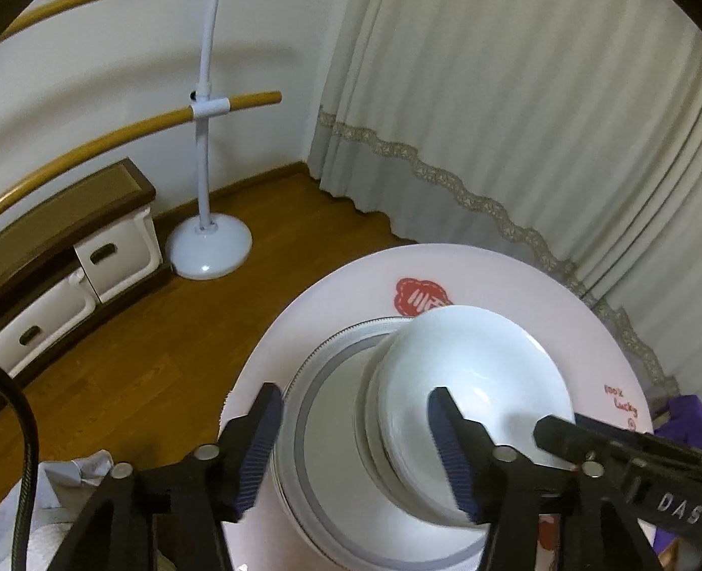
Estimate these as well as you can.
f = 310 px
The range from the camera to point <523, 159> is 0.897 metres.
The range from the camera to the rail at pixel <232, 103> is 0.792 metres.
The range from the camera to point <241, 238> is 1.280 metres.
